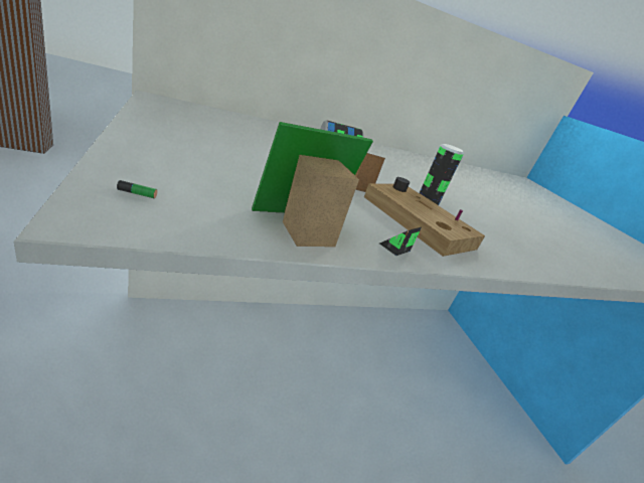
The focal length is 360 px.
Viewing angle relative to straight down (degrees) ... 61 deg
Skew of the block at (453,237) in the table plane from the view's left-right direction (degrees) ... 55 deg
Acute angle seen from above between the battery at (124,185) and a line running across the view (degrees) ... 1 deg
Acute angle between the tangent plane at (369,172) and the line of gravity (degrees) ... 0 deg
